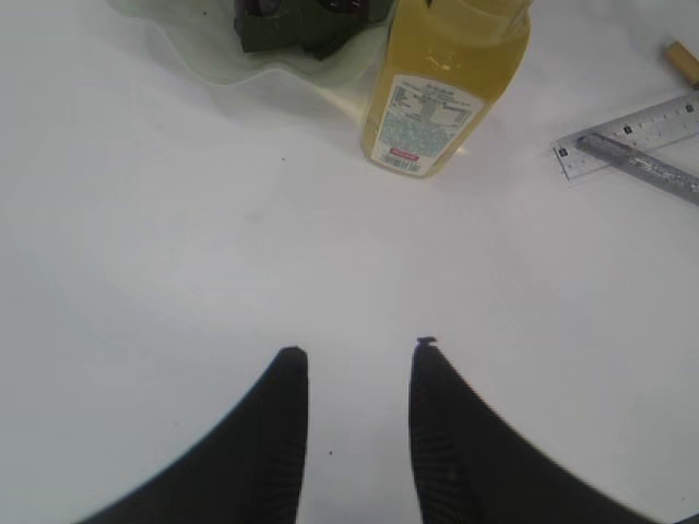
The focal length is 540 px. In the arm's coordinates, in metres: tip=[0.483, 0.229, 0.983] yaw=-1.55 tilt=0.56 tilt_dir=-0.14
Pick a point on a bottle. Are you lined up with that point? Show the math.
Bottle: at (454, 54)
Where the gripper would land: (320, 358)
Error right in the image ≈ 0.048 m
Error up in the image ≈ 0.128 m
Image right, in the arm's axes = (cos(yaw), sin(yaw)) = (cos(-1.55), sin(-1.55)) = (0.021, -1.000)
Image up, in the arm's axes = (-sin(yaw), cos(yaw)) = (1.000, 0.021)
Move = error right × image right + error up × image up = 0.048 × (0.021, -1.000) + 0.128 × (1.000, 0.021) = (0.129, -0.045) m
Goal = tip + move = (0.483, 0.229) + (0.129, -0.045) = (0.612, 0.184) m
Distance to move = √(0.129² + (-0.045)²) = 0.137 m
Lined up (within 0.02 m)? 0.137 ≥ 0.02, so no
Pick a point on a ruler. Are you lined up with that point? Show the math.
Ruler: at (663, 124)
Where the gripper would land: (320, 358)
Error right in the image ≈ 0.238 m
Error up in the image ≈ 0.163 m
Image right, in the arm's axes = (cos(yaw), sin(yaw)) = (cos(-1.55), sin(-1.55)) = (0.021, -1.000)
Image up, in the arm's axes = (-sin(yaw), cos(yaw)) = (1.000, 0.021)
Move = error right × image right + error up × image up = 0.238 × (0.021, -1.000) + 0.163 × (1.000, 0.021) = (0.168, -0.235) m
Goal = tip + move = (0.483, 0.229) + (0.168, -0.235) = (0.651, -0.006) m
Distance to move = √(0.168² + (-0.235)²) = 0.289 m
Lined up (within 0.02 m)? 0.289 ≥ 0.02, so no
